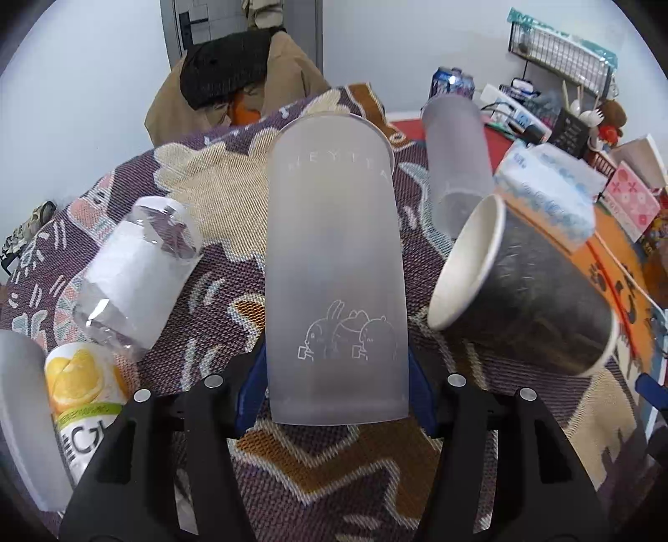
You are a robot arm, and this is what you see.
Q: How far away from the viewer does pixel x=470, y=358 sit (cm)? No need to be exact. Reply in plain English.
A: The camera is separated from pixel x=470, y=358 by 15 cm.
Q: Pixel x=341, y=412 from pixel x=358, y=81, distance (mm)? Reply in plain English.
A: The estimated distance from pixel x=358, y=81 to pixel x=341, y=412 is 1485 mm.
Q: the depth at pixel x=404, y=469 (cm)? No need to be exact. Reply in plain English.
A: From where the picture was taken, pixel x=404, y=469 is about 11 cm away.
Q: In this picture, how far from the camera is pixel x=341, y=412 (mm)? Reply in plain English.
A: Pixel x=341, y=412 has a depth from the camera of 88 mm.
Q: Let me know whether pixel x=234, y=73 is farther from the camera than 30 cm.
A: yes
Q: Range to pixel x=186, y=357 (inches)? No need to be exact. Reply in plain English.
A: The distance from the camera to pixel x=186, y=357 is 6 in.
